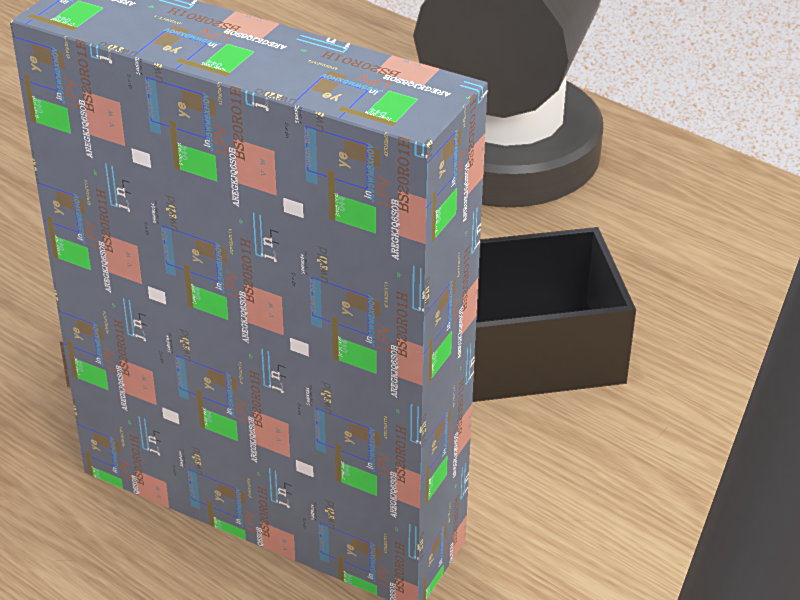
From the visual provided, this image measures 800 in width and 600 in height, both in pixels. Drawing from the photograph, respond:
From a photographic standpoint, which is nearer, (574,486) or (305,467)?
(305,467)

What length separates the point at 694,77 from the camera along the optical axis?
103.19 inches

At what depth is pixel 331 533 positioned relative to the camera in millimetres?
832

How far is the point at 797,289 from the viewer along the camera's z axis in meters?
0.437

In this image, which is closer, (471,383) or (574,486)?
(471,383)

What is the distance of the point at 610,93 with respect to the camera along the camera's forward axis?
2.582 metres

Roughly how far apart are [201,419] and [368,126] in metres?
0.232

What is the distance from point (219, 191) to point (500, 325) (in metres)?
0.252

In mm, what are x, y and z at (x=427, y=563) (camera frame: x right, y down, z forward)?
(14, 135, 825)

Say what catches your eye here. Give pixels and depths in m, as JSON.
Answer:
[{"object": "bin", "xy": [552, 339], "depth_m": 0.940}]

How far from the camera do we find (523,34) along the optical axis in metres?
1.032

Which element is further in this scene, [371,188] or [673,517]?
[673,517]

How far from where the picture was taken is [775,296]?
1.040 meters

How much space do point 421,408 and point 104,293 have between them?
7.06 inches

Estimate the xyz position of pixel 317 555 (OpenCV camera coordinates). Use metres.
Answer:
(-0.044, 0.135, 0.849)

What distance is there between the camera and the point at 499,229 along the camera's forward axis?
3.588 ft

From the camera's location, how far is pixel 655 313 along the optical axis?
3.365ft

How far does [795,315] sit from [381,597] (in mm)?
451
